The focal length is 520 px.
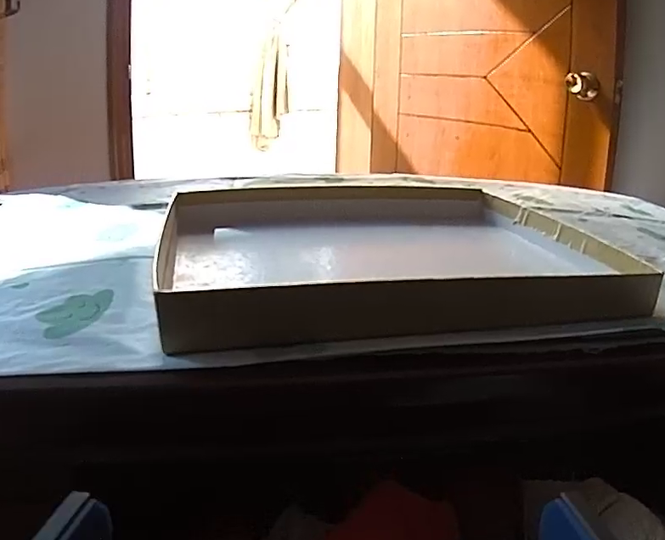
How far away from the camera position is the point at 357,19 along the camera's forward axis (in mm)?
1216

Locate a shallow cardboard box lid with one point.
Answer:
[398, 271]

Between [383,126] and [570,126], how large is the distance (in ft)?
1.589

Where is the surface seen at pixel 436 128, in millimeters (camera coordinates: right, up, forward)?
(220, 308, 1078)

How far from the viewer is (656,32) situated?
711mm

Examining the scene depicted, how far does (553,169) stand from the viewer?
0.873 meters

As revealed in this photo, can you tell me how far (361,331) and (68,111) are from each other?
0.957 m

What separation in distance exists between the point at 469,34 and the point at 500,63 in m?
0.100

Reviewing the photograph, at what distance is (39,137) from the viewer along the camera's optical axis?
0.869m

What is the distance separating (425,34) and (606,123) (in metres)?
0.455

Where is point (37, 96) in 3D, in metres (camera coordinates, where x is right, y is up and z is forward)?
(-0.553, 0.353, 0.845)

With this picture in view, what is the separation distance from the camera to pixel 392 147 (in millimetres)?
1194

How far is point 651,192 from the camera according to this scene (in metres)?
0.779

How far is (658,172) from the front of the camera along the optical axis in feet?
2.503

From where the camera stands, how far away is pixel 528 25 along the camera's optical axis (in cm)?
84.8

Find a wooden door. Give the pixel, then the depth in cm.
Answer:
(500, 25), 89.5 cm
